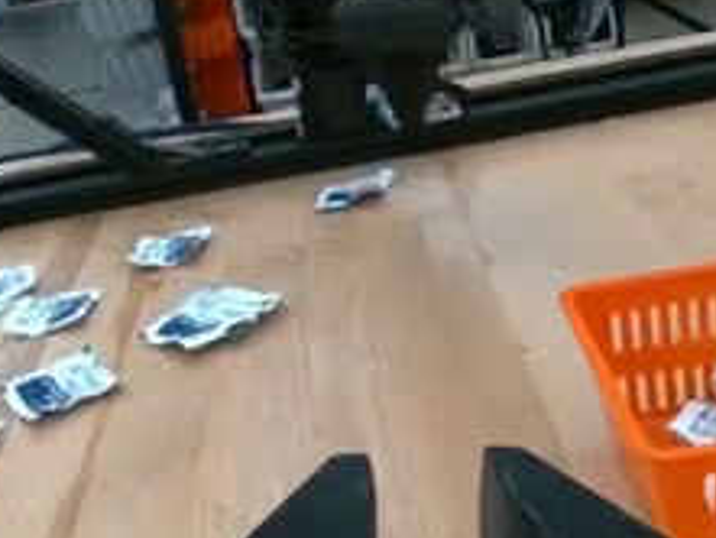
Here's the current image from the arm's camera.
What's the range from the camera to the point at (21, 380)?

50.8cm

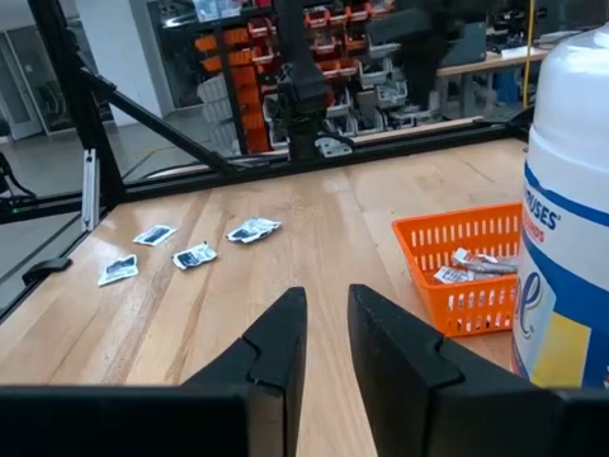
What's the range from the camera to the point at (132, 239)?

59.0cm

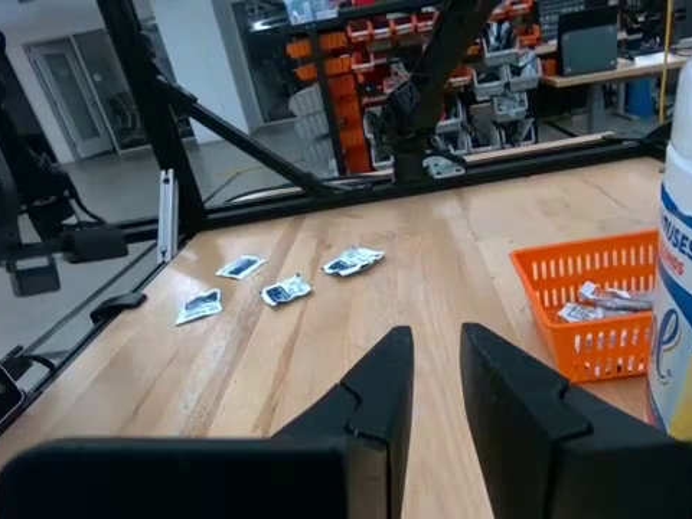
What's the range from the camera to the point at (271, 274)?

57.2cm

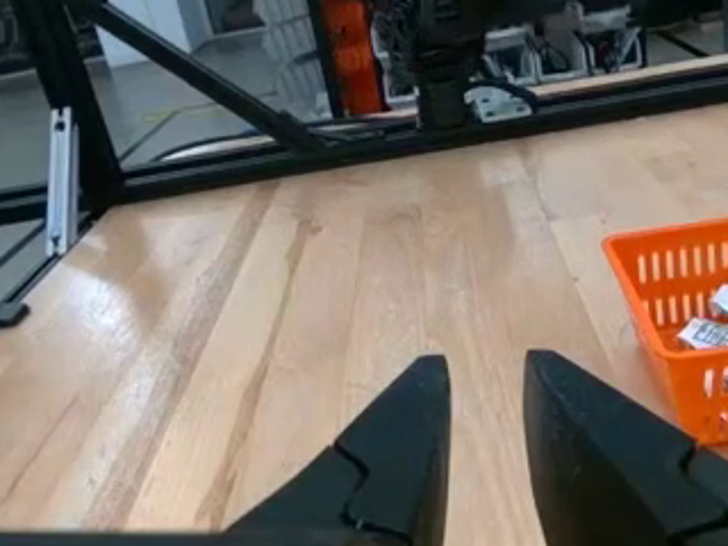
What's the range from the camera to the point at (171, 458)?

37.8cm

